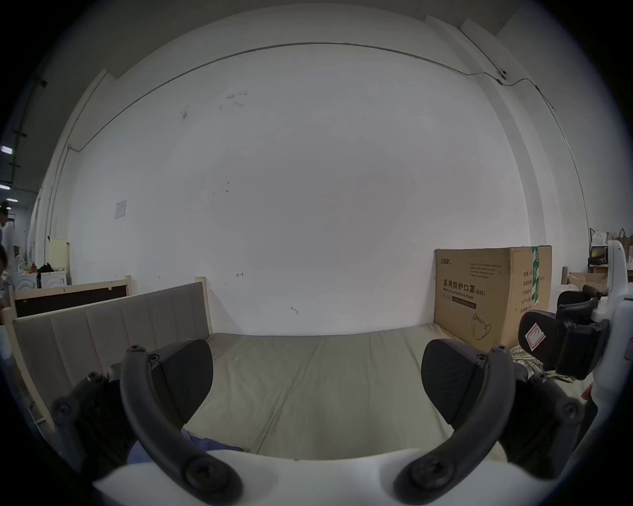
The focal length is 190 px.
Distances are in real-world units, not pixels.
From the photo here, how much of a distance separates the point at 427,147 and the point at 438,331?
4.118ft

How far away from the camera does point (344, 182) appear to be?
3.556 ft

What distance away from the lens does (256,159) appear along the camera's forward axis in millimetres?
1089

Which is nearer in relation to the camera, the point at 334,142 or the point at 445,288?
the point at 445,288

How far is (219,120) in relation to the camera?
3.584 ft

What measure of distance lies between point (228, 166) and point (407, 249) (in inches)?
50.64

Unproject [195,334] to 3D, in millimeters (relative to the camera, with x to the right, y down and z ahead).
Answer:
(-698, 465, 871)

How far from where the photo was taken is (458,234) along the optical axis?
1058 millimetres

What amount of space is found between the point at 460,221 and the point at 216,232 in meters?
1.658

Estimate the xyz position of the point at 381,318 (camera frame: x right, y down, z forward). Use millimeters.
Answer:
(401, 402, 1077)

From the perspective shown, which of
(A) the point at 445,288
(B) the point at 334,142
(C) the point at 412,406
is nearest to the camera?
(C) the point at 412,406

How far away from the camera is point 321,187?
108.5 cm

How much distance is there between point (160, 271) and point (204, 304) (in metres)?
0.505

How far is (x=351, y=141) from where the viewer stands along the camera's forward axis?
3.552 feet

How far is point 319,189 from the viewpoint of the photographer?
1.085 meters

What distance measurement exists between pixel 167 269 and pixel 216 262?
0.458 meters

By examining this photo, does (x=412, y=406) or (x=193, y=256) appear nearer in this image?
(x=412, y=406)

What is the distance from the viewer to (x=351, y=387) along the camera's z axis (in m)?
0.557

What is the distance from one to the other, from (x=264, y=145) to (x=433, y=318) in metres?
1.634

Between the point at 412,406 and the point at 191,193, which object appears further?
the point at 191,193

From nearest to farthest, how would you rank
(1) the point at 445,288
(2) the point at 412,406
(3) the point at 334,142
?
(2) the point at 412,406
(1) the point at 445,288
(3) the point at 334,142

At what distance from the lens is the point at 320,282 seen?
1083 mm

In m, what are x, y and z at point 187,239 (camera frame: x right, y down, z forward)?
(-0.892, -0.101, 1.091)
